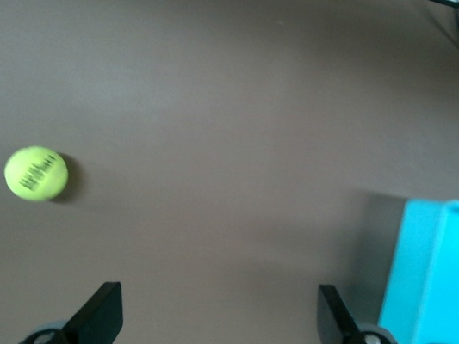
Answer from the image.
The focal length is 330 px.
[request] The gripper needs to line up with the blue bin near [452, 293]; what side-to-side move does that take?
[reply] 303 mm right
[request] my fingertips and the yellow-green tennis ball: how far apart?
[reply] 333 mm
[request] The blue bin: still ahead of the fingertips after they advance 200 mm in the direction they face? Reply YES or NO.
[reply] YES
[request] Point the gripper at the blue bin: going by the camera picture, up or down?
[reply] down
